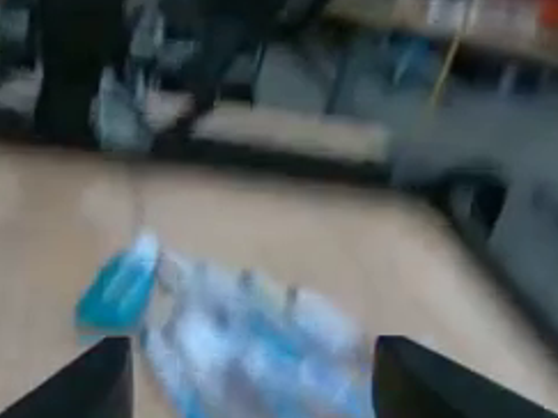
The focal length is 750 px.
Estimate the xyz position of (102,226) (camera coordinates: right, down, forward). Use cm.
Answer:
(-13.9, 1.3, 56.5)

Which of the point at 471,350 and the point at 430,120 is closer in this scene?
the point at 471,350

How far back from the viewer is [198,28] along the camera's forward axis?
28.4 cm

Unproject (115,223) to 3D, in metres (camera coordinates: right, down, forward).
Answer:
(-0.130, 0.012, 0.574)

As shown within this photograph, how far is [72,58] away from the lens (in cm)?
63.1

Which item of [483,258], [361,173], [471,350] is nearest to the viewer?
[471,350]

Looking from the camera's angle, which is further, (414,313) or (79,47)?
(79,47)

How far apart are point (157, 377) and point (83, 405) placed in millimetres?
362

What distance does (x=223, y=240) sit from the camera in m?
0.598

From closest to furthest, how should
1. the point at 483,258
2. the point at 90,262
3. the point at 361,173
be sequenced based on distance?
1. the point at 90,262
2. the point at 483,258
3. the point at 361,173

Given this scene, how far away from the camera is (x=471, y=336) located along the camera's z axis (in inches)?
22.41

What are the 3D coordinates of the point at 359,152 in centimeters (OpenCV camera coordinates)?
(8.1, -5.9, 80.4)

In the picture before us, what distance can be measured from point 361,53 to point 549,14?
0.704 m

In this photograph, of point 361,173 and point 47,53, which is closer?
point 47,53

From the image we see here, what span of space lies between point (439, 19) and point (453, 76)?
262.3 centimetres

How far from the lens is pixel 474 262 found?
0.682m

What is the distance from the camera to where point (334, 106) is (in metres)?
2.834

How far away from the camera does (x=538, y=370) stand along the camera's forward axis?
0.552m

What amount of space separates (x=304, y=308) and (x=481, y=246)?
0.735 feet

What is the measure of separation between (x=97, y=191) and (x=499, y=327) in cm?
33.8

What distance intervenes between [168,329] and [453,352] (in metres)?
0.209

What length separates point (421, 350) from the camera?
0.333 ft

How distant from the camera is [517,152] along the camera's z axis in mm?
3785
